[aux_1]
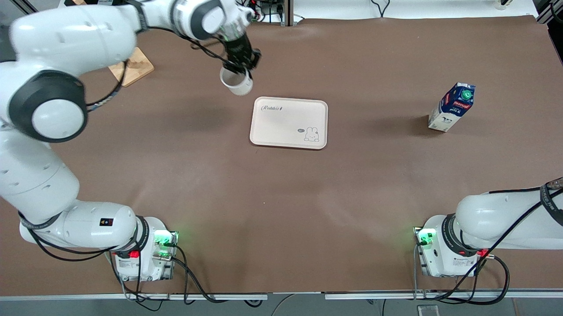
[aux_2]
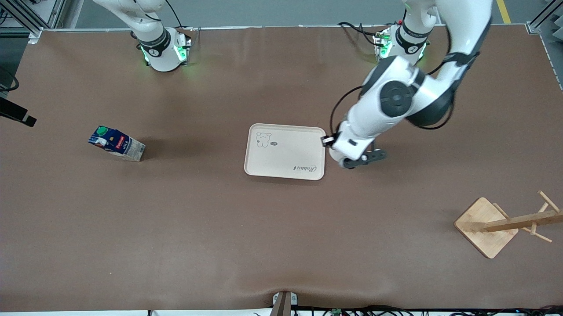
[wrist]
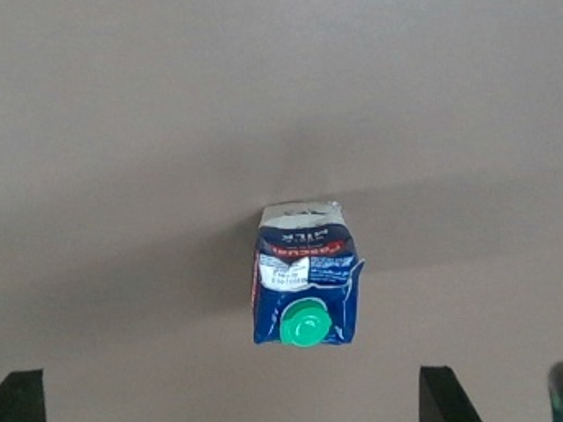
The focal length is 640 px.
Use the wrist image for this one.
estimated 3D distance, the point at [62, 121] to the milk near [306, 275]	0.321 metres.
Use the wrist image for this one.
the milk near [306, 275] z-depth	0.422 metres.
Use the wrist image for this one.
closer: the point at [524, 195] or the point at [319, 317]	The point at [319, 317].
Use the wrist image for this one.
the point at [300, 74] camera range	0.587 metres.
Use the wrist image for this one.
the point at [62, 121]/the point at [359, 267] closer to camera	The point at [359, 267].
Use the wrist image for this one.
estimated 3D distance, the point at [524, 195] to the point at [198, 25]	0.349 metres.
